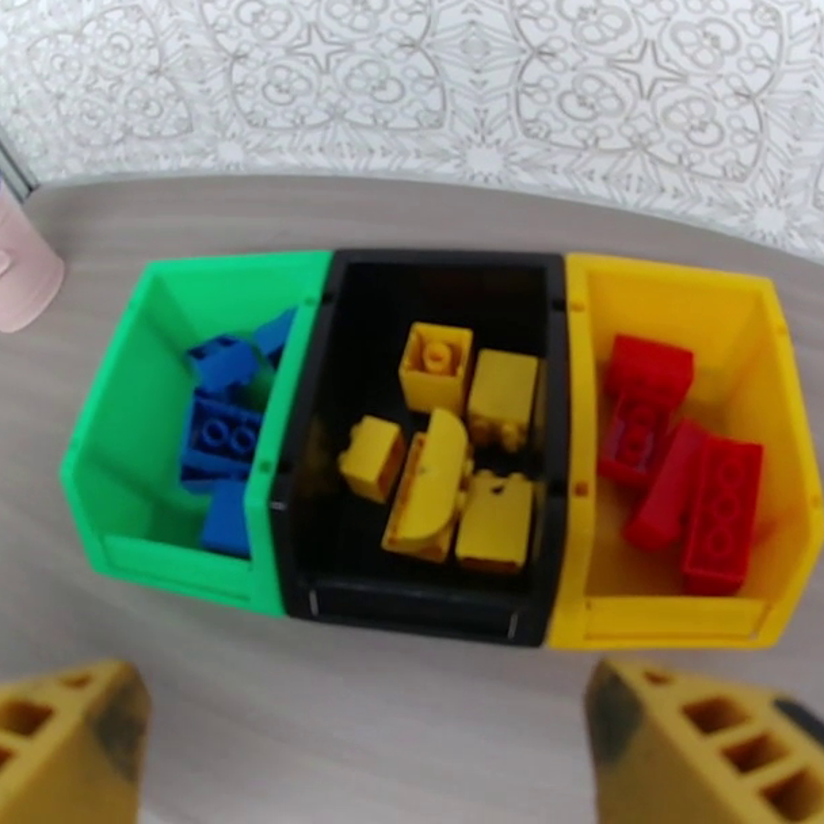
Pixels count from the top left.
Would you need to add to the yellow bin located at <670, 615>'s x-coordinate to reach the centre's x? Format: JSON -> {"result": "no"}
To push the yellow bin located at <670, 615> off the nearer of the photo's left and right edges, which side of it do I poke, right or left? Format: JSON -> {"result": "left"}
